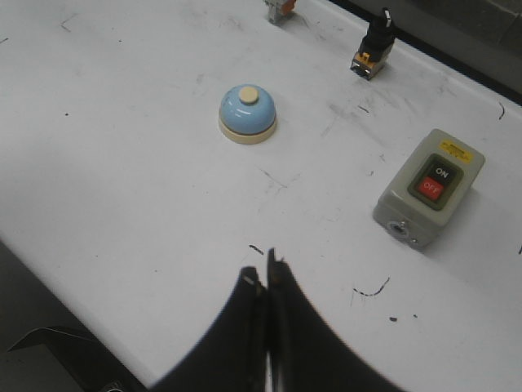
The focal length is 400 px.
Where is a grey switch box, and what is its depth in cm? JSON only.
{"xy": [418, 204], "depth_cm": 34.1}
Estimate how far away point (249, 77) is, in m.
0.471
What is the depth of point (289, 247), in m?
0.368
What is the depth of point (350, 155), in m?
0.424
